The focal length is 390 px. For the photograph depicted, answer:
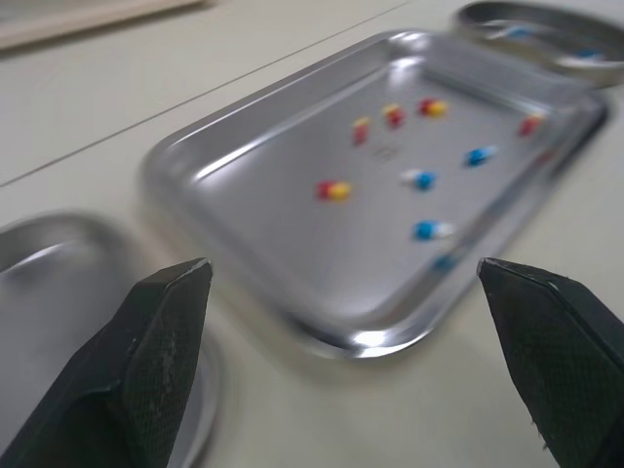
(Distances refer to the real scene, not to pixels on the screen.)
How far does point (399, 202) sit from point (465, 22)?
0.280 metres

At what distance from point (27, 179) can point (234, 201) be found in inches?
6.11

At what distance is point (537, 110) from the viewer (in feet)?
1.030

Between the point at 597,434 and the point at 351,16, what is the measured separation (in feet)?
1.625

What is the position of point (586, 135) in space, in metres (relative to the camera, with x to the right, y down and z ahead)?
(0.185, -0.068, 0.258)

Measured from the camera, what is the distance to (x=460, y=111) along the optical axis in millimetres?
320

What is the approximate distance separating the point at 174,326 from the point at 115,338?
13 millimetres

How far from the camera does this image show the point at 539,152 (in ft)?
0.917

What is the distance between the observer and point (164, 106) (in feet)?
1.087

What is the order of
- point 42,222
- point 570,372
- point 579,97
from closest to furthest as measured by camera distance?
1. point 570,372
2. point 42,222
3. point 579,97

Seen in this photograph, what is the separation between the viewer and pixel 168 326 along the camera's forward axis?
7.1 centimetres

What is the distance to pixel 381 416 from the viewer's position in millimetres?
161

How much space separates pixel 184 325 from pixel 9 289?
188mm

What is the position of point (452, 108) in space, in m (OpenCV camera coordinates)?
(0.118, -0.106, 0.322)

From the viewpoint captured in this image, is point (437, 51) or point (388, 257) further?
point (437, 51)

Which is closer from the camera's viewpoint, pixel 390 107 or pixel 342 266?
pixel 342 266

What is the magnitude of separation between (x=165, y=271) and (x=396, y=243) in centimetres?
16.3

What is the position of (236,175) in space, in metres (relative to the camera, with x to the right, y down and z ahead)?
(-0.054, -0.042, 0.268)

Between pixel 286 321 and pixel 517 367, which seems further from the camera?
pixel 286 321

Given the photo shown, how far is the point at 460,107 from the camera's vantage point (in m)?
0.323

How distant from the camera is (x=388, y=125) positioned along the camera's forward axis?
30.7cm

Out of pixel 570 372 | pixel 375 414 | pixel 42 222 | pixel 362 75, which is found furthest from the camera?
pixel 362 75

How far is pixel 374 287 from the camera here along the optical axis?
0.207 meters
